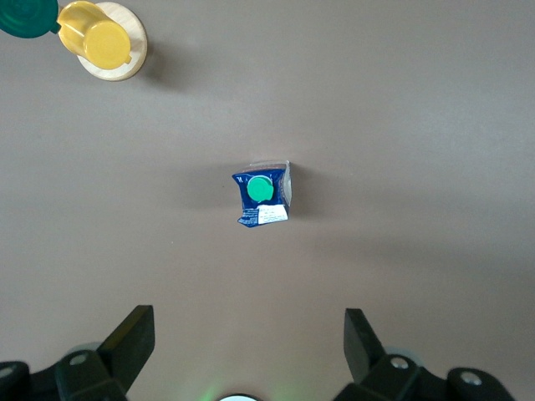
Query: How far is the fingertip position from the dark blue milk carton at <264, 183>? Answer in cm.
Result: Measured from the fingertips, the dark blue milk carton at <264, 183> is 25.7cm away.
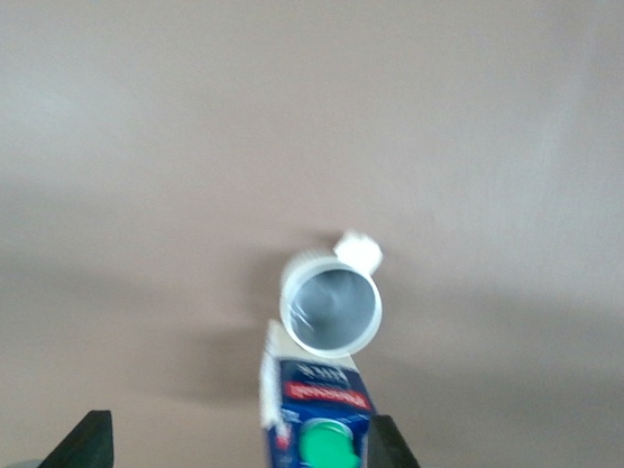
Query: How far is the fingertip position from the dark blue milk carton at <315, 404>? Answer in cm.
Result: Measured from the fingertips, the dark blue milk carton at <315, 404> is 13.7cm away.
